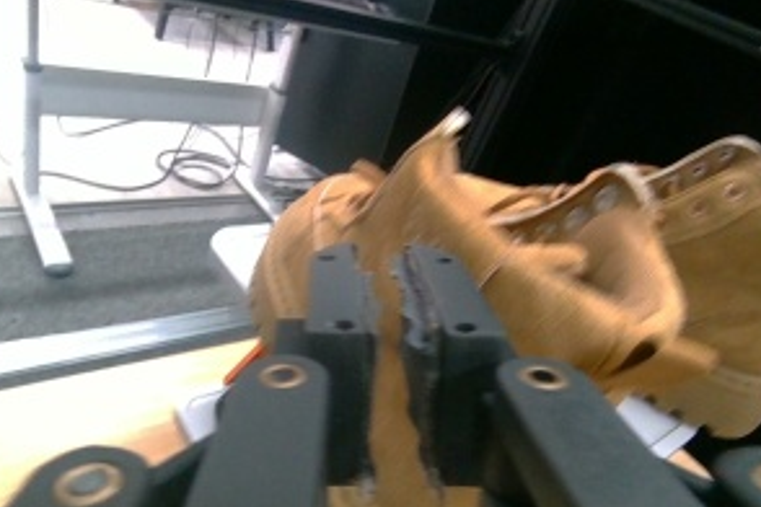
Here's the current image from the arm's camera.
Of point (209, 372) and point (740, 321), point (740, 321) is higher.
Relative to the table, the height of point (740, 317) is 0.256 meters.
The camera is 0.367 meters above the table.
